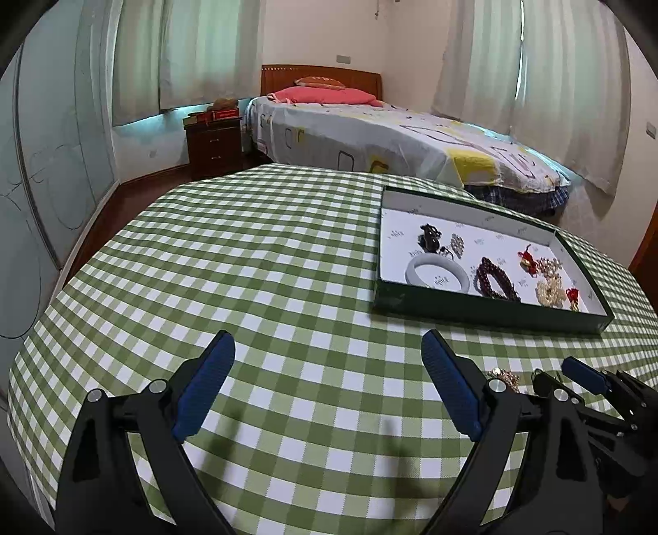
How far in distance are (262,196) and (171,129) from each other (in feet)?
6.95

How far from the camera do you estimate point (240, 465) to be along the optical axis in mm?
108

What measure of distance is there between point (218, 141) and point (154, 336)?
1966mm

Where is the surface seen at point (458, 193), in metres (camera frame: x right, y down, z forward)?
(0.278, -0.155, 0.481)

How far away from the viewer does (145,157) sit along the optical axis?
168.8 centimetres

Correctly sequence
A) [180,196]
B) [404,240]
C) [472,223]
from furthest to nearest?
[180,196], [472,223], [404,240]

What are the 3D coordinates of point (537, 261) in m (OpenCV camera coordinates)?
(0.305, -0.006, 0.278)

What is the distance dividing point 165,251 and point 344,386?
25.1 centimetres

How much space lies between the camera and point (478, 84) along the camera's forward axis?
4.251ft

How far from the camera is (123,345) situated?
0.515ft

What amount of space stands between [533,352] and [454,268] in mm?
127

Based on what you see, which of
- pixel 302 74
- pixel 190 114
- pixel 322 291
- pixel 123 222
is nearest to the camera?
pixel 322 291

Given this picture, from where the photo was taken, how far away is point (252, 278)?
0.23m

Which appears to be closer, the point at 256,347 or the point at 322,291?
the point at 256,347

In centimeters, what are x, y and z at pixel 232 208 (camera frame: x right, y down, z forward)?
(-14.1, -8.4, 34.7)

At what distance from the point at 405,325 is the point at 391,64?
296.1cm

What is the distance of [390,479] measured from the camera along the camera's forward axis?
10.5 centimetres

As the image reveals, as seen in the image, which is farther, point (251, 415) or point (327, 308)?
point (327, 308)

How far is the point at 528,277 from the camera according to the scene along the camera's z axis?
25.5cm

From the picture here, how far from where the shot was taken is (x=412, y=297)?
19.2 centimetres

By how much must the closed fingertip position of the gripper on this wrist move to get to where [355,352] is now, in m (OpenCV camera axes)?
(0.019, 0.029, 0.048)

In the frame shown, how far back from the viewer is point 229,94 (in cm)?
170.1

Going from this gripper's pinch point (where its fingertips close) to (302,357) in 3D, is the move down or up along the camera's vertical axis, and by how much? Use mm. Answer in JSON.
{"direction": "down", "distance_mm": 31}

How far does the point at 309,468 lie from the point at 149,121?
8.180 feet

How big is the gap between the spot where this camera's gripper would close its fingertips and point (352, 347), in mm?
61

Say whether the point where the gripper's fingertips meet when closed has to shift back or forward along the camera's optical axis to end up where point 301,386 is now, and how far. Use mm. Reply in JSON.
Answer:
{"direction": "forward", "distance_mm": 25}
